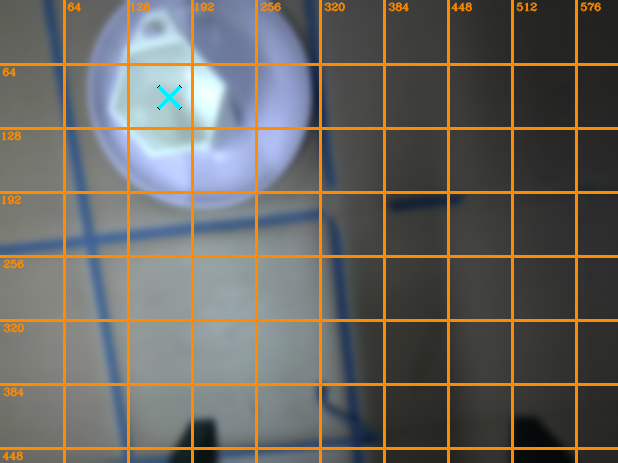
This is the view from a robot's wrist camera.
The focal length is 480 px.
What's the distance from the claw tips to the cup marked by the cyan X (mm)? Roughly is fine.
370
